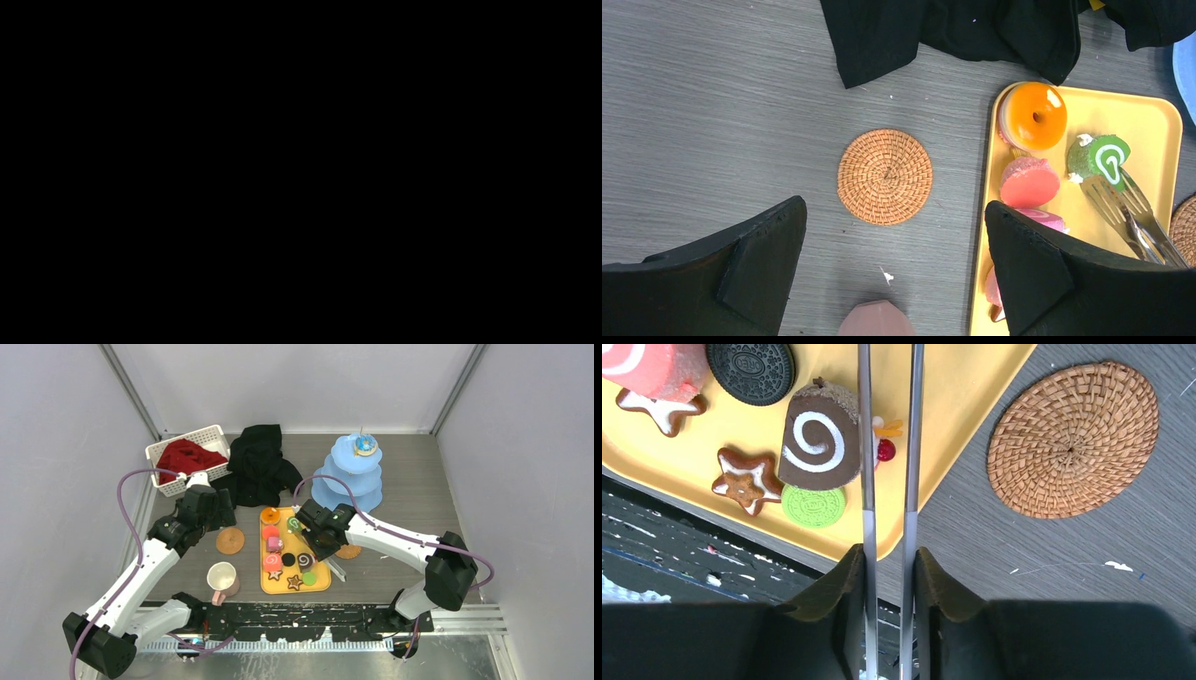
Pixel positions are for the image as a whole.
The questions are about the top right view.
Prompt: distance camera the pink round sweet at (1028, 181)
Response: about 288mm

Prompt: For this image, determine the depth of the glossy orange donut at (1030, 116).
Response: about 292mm

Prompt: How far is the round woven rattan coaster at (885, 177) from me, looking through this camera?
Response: about 308mm

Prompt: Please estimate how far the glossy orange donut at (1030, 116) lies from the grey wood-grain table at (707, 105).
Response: about 313mm

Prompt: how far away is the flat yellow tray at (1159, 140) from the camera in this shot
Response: about 342mm

